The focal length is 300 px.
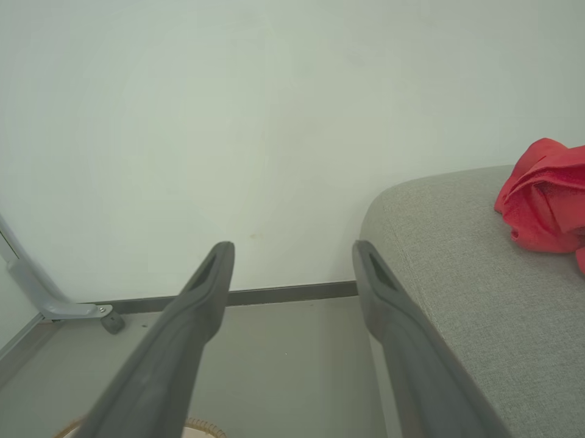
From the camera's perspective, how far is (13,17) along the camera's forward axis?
1.810ft

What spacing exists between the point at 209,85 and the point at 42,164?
437 mm

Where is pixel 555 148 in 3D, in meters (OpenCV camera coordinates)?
(0.280, -0.076, 0.306)

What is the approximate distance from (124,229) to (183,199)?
0.187 m

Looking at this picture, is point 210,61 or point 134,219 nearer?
point 210,61

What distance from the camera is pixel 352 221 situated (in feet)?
2.162

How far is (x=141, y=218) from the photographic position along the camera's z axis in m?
0.716

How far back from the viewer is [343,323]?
0.694 meters

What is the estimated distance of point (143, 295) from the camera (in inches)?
32.75

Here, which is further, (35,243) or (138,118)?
(35,243)

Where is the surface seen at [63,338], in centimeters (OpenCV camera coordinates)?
(-64.9, 33.8, 82.9)

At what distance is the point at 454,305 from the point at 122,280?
82.5cm

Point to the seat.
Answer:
[462,273]

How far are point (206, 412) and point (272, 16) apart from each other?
2.378ft

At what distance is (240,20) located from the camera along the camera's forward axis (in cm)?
51.8

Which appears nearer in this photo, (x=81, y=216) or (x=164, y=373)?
(x=164, y=373)

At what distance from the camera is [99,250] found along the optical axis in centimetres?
77.4

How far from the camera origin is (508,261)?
285mm
